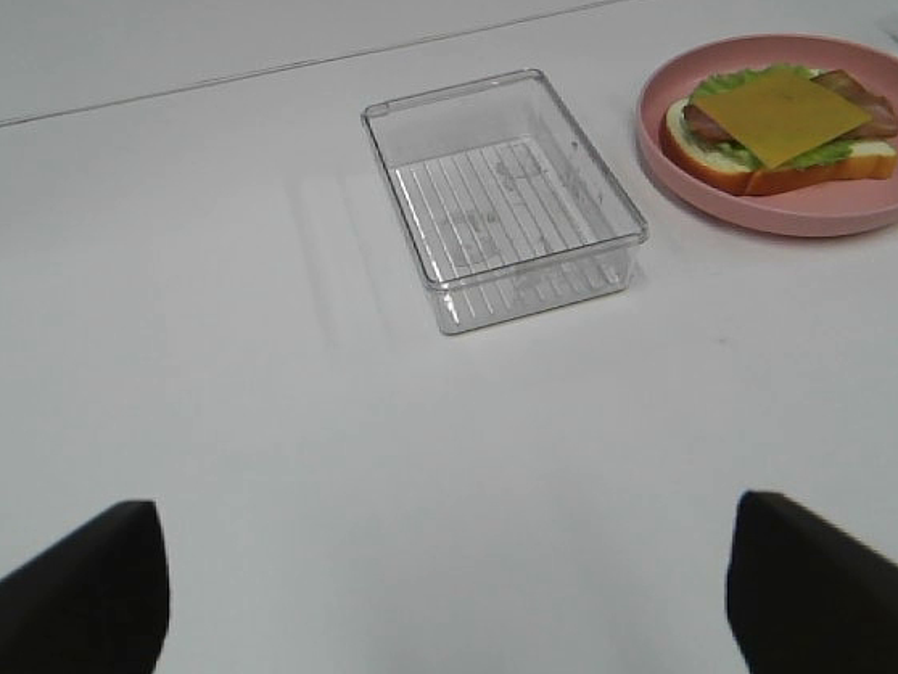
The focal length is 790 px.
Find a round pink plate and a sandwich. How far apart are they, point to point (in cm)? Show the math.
Round pink plate: pixel (861, 205), depth ≈ 52.0 cm
Sandwich: pixel (773, 129), depth ≈ 53.3 cm
Gap across the image ≈ 7.4 cm
Depth gap = 53.3 - 52.0 = 1.3 cm
Straight-line distance = sqrt(gap across the image^2 + depth gap^2) = sqrt(7.4^2 + 1.3^2) = 7.5 cm
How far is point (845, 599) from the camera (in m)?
0.091
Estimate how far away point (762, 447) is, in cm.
41.0
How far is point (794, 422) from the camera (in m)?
0.419
